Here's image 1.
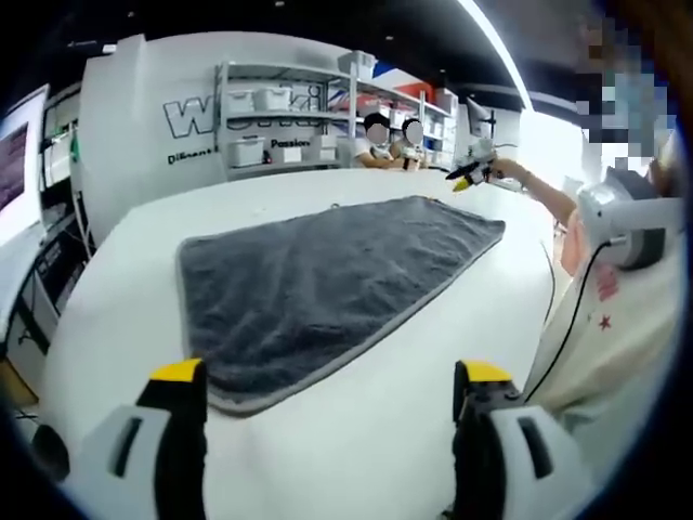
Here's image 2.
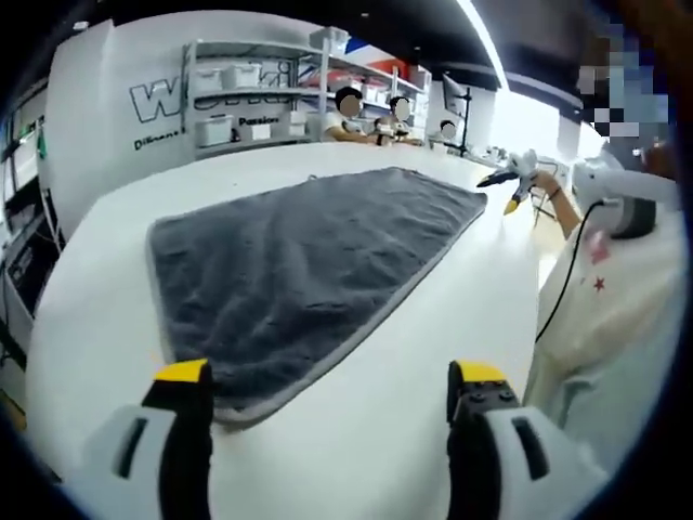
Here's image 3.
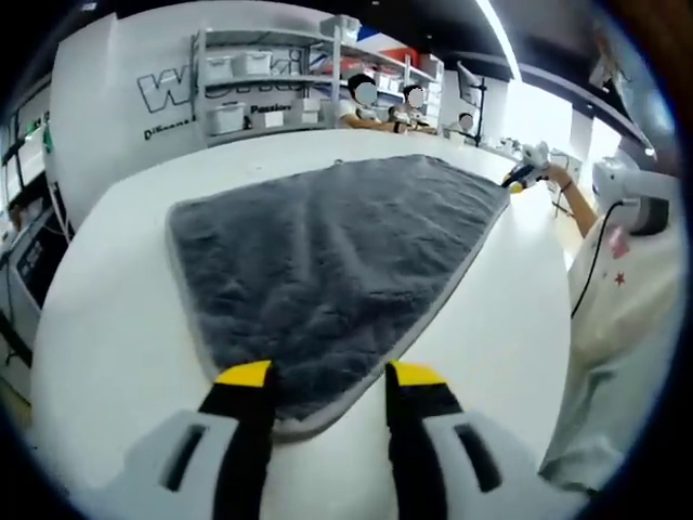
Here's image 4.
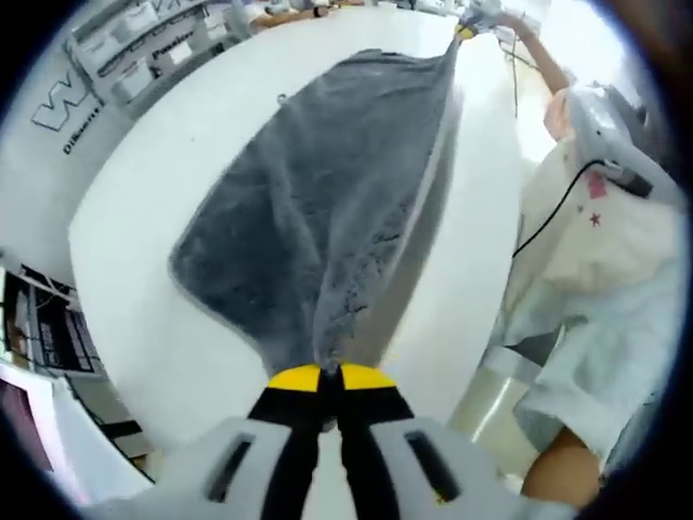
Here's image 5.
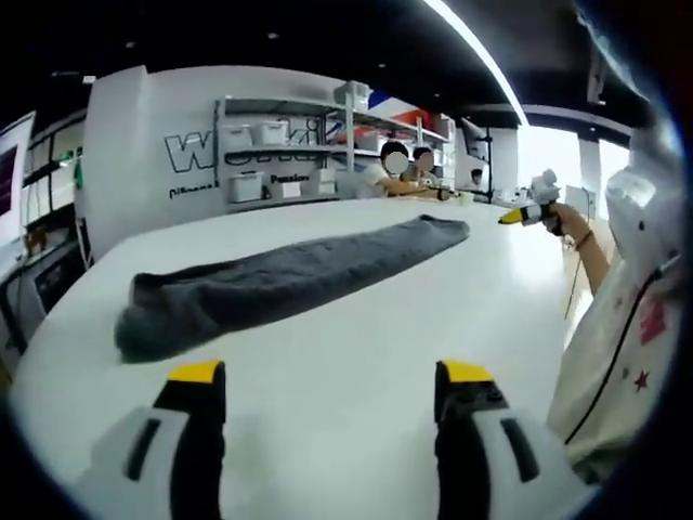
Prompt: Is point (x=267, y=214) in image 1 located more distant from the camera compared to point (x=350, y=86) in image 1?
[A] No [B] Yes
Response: A

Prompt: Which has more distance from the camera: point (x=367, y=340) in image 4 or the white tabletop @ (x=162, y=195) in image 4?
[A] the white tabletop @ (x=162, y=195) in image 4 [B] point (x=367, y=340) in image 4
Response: A

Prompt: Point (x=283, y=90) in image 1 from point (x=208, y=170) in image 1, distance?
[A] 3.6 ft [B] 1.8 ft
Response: A

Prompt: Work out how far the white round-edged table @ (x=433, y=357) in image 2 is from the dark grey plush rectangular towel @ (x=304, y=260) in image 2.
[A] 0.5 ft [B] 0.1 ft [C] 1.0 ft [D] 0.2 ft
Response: A

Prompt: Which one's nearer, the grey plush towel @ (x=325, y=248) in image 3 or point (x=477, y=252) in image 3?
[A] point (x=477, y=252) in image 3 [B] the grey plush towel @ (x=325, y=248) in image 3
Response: B

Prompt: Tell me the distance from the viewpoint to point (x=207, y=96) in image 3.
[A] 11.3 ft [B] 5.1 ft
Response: B

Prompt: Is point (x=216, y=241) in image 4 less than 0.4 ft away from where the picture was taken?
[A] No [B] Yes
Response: A

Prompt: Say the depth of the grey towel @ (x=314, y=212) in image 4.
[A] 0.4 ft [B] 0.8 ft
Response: B

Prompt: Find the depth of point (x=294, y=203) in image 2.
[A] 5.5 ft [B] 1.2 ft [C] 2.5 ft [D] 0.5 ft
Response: B

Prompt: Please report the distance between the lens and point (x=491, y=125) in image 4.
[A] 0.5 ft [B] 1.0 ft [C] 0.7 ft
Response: B

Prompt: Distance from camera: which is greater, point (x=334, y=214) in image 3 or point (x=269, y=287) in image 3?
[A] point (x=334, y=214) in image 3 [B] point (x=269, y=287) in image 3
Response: A

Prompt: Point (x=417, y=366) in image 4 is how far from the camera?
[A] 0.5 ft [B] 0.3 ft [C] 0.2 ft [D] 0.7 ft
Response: D

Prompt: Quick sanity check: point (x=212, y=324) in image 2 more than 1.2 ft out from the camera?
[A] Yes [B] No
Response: B

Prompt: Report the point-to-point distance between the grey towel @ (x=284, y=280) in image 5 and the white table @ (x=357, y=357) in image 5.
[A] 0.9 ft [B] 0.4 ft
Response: B

